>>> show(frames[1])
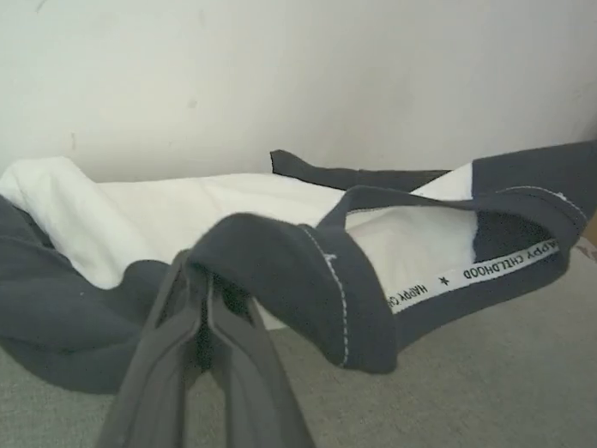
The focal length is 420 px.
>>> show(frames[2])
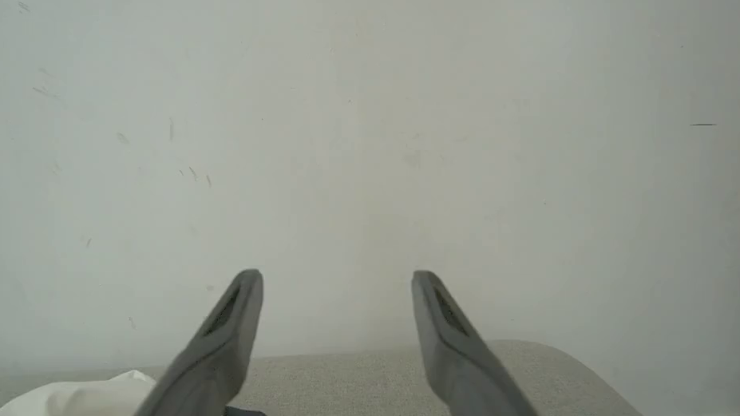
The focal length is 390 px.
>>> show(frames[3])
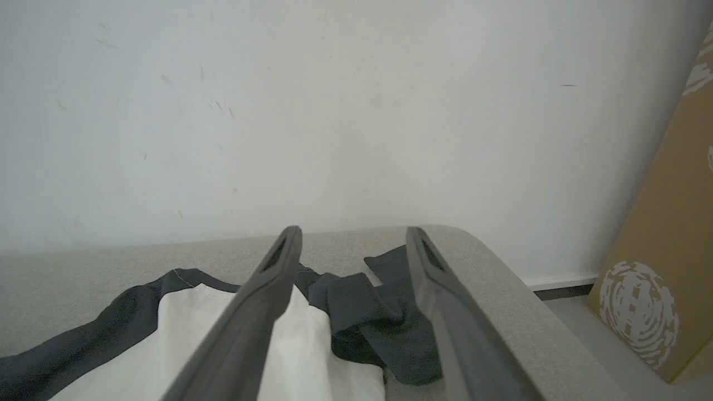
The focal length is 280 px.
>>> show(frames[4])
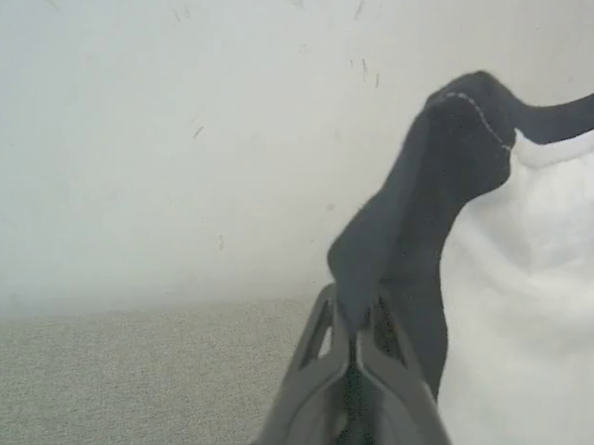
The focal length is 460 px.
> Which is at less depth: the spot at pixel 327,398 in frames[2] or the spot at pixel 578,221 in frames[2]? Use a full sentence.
The spot at pixel 327,398 in frames[2] and the spot at pixel 578,221 in frames[2] differ in depth, and the closer of them is the spot at pixel 327,398 in frames[2].
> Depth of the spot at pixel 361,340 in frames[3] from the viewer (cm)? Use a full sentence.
Measured from the camera, the spot at pixel 361,340 in frames[3] is 23.6 centimetres away.
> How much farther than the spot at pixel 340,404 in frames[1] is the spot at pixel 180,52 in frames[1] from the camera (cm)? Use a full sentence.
Taking the spot at pixel 340,404 in frames[1] as the reference, the spot at pixel 180,52 in frames[1] is farther away by 15.2 centimetres.
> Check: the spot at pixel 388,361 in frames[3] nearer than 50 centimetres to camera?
Yes.
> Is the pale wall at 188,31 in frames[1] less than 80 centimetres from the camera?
Yes.
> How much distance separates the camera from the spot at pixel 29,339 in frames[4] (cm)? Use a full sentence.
The range from the camera to the spot at pixel 29,339 in frames[4] is 37.0 centimetres.
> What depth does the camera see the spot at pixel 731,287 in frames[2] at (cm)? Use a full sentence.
Judging by eye, the spot at pixel 731,287 in frames[2] is 59.4 centimetres from the camera.
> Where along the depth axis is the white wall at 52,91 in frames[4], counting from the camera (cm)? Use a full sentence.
The distance between the camera and the white wall at 52,91 in frames[4] comes out to 41.4 centimetres.
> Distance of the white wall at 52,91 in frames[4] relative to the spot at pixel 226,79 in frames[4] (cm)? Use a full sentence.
The 3D distance between the spot at pixel 226,79 in frames[4] and the white wall at 52,91 in frames[4] comes to 14.2 centimetres.
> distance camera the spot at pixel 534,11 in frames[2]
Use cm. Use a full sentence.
The distance between the camera and the spot at pixel 534,11 in frames[2] comes out to 47.0 centimetres.
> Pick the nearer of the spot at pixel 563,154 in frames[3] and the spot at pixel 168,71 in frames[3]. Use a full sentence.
Depth-wise, of the spot at pixel 563,154 in frames[3] and the spot at pixel 168,71 in frames[3], the nearer is the spot at pixel 168,71 in frames[3].
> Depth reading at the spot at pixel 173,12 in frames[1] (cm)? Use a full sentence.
The image puts the spot at pixel 173,12 in frames[1] at a depth of 36.3 centimetres.
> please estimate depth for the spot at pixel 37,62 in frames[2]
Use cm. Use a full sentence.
From the lens, the spot at pixel 37,62 in frames[2] is about 42.7 centimetres away.
